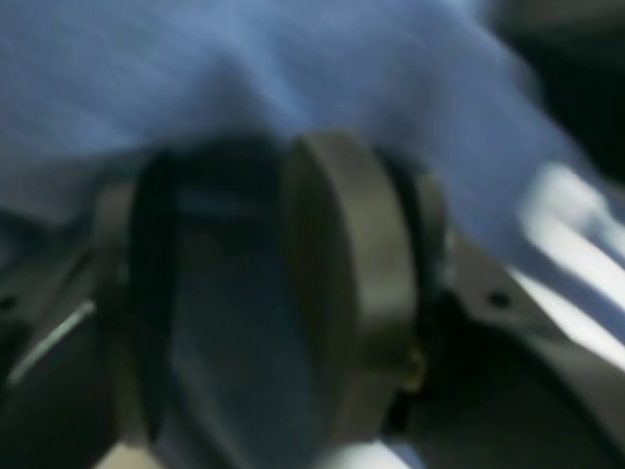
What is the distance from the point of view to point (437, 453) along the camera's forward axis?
0.297ft

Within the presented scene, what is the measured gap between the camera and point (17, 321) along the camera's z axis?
0.248 ft

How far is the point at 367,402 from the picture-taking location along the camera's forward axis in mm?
90

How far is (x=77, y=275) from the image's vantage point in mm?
85

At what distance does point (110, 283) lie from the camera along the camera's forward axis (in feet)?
0.268

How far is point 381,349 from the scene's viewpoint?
8.5 centimetres

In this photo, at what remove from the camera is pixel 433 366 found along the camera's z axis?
0.089 m
